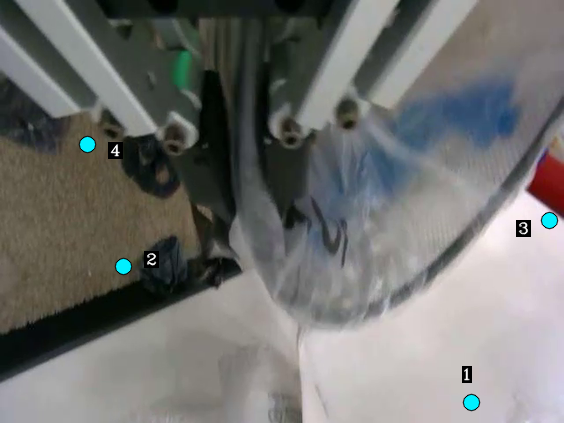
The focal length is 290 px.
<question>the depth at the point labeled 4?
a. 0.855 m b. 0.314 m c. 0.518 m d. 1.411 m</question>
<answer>b.</answer>
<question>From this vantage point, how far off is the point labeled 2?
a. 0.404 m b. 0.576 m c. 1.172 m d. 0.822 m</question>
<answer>a.</answer>
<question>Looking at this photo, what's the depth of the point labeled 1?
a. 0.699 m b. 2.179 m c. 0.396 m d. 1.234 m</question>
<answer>c.</answer>
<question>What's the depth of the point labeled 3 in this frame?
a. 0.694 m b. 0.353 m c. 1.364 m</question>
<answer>a.</answer>
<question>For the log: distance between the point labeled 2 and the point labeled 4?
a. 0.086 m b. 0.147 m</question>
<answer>b.</answer>
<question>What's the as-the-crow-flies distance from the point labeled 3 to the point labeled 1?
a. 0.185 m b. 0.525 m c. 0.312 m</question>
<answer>b.</answer>
